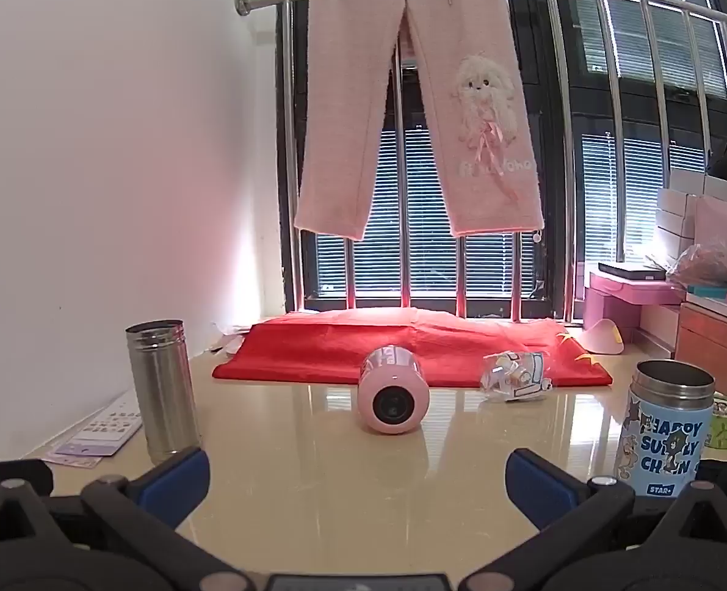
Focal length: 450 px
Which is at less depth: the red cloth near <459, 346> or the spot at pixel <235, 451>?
the spot at pixel <235, 451>
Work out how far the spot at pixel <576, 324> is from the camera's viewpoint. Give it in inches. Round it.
39 inches
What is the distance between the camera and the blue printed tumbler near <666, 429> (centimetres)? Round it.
28 centimetres
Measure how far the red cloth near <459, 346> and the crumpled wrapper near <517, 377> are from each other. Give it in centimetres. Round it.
23 centimetres
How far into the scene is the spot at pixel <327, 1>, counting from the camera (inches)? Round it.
36 inches
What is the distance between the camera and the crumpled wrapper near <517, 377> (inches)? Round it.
22 inches
